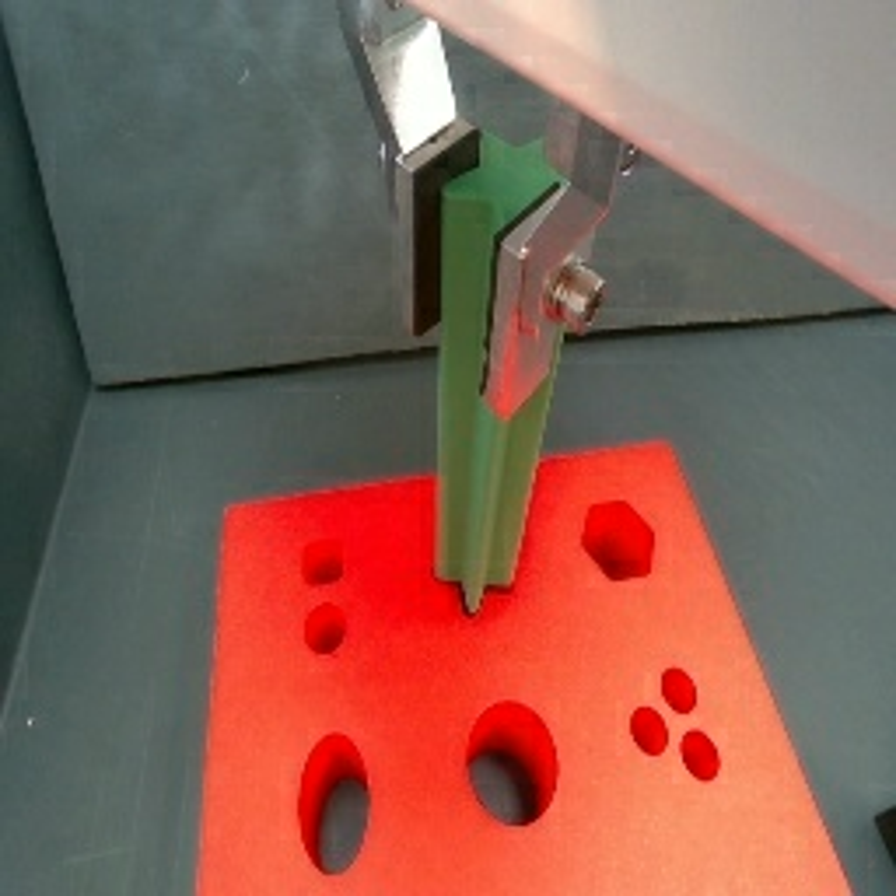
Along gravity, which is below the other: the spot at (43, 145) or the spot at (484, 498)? spot at (43, 145)
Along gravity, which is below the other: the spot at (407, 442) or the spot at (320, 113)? spot at (407, 442)
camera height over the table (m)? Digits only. 0.273
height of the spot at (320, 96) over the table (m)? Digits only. 0.105
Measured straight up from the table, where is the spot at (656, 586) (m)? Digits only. 0.050
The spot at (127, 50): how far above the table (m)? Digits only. 0.122
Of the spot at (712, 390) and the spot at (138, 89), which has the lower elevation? spot at (712, 390)
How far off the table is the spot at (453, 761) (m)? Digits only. 0.050
